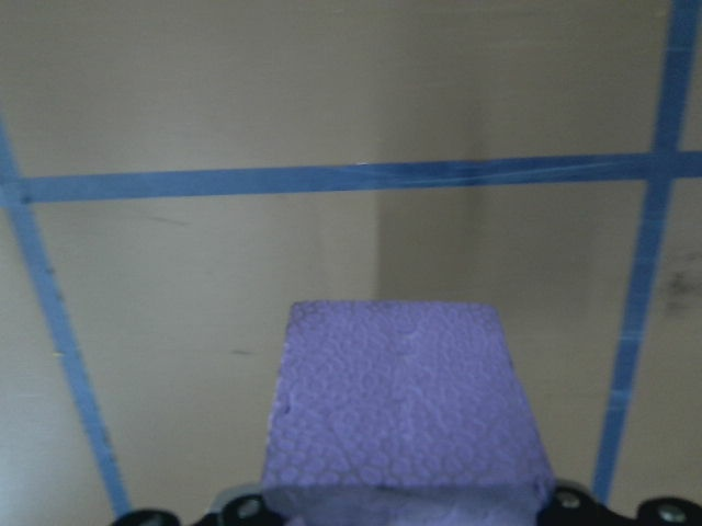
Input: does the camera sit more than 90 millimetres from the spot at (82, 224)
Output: Yes
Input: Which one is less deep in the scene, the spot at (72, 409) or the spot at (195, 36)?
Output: The spot at (195, 36)
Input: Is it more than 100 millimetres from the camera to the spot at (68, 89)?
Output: Yes
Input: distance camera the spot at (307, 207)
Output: Around 194 millimetres
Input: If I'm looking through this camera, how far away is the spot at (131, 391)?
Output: Around 234 millimetres
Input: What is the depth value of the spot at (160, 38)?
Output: Around 171 millimetres
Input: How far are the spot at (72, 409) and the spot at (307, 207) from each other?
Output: Around 153 millimetres
